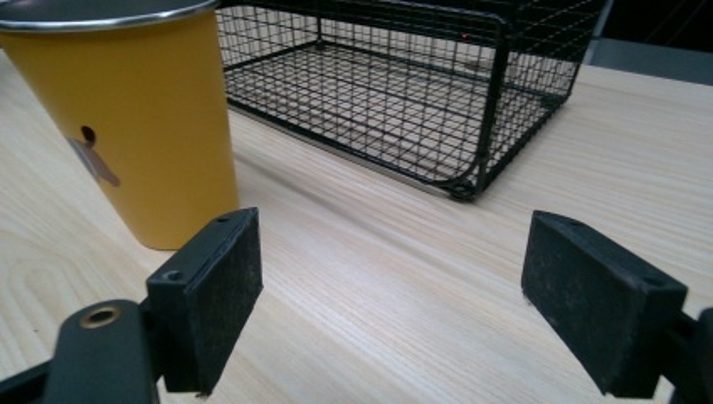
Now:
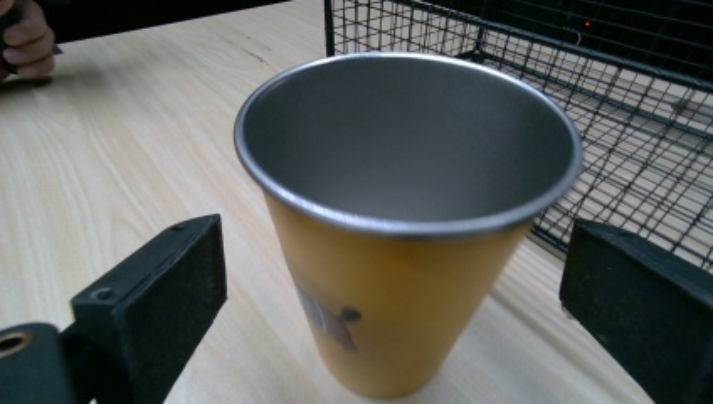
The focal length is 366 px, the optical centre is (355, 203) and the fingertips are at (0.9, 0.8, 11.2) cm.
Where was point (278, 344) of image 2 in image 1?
[98, 234]
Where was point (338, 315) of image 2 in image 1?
[85, 141]
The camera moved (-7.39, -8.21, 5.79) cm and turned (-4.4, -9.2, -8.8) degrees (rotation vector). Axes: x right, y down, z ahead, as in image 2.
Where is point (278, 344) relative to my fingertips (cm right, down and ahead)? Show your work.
Same point in image 1: (98, 234)
Lens distortion: small
Without the rotation = (98, 234) rotated by (4.4, 9.2, 8.8) degrees = (178, 173)
Disparity in y = 173 - 344 = -171 px
Pixels from centre = 173 - 203 = -30 px
Depth = (focal length * move down - pixels from centre * move ahead) / disparity = (366 * (-8.21) - (-30) * 5.79) / (-171) = (-3004.86 - (-173.7)) / (-171) = -2831.16 / (-171) = 16.6 cm
Right of the camera = (x - centre x) * depth / focal length = (278 - 355) * 16.6 / 366 = -3.5 cm
Down from the camera = (y - centre y) * depth / focal length = (344 - 203) * 16.6 / 366 = 6.4 cm
From the fingertips = (right, down, depth) - fingertips = (-3.5, 6.4, 16.6) - (0.9, 0.8, 11.2) = (-4.4, 5.6, 5.4) cm
If I closed now, would that point be between the fingertips? no
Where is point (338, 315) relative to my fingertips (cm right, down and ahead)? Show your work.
Same point in image 1: (85, 141)
Lens distortion: small
Without the rotation = (85, 141) rotated by (4.4, 9.2, 8.8) degrees = (176, 85)
Disparity in y = 85 - 315 = -230 px
Pixels from centre = 85 - 203 = -118 px
Depth = (focal length * move down - pixels from centre * move ahead) / disparity = (366 * (-8.21) - (-118) * 5.79) / (-230) = (-3004.86 - (-683.22)) / (-230) = -2321.64 / (-230) = 10.1 cm
Right of the camera = (x - centre x) * depth / focal length = (338 - 355) * 10.1 / 366 = -0.5 cm
Down from the camera = (y - centre y) * depth / focal length = (315 - 203) * 10.1 / 366 = 3.1 cm
From the fingertips = (right, down, depth) - fingertips = (-0.5, 3.1, 10.1) - (0.9, 0.8, 11.2) = (-1.4, 2.3, -1.1) cm
If I closed now, would that point be between the fingertips? no
